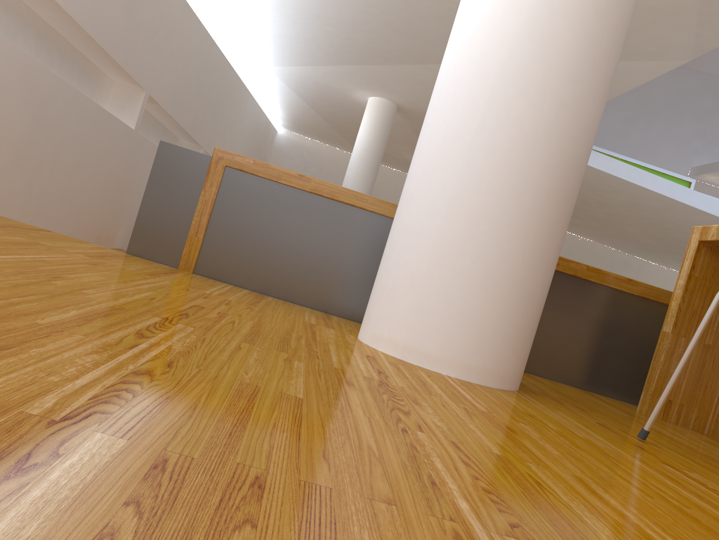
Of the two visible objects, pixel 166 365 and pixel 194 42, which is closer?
pixel 166 365

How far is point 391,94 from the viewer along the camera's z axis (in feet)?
27.2

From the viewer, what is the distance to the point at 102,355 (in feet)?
2.22

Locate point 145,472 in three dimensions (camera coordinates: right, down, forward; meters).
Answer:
(-0.14, 0.14, 0.42)

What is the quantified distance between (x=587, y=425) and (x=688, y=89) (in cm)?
1452

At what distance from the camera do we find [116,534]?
0.33 metres

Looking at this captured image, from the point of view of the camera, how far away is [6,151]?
8.32ft

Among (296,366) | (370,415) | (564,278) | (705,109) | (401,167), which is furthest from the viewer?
(705,109)

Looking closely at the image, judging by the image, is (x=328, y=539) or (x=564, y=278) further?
(x=564, y=278)

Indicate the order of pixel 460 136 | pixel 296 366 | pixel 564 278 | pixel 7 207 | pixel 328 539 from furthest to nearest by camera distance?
pixel 7 207 → pixel 564 278 → pixel 460 136 → pixel 296 366 → pixel 328 539

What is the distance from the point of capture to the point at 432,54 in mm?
6697

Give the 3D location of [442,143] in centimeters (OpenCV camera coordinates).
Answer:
(20, -30, 147)

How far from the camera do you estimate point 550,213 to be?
1.44m

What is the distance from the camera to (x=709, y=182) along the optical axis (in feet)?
44.1

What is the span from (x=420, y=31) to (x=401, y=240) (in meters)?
5.20

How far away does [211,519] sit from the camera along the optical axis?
14.9 inches

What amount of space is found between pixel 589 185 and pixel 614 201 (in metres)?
0.66

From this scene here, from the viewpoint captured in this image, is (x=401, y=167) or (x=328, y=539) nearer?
(x=328, y=539)

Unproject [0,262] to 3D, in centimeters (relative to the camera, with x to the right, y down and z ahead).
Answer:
(-62, -1, 108)

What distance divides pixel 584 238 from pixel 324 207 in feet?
40.6

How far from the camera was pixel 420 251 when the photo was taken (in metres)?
1.45

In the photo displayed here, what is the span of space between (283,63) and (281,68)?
228 millimetres

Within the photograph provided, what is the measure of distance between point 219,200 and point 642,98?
13.6 meters
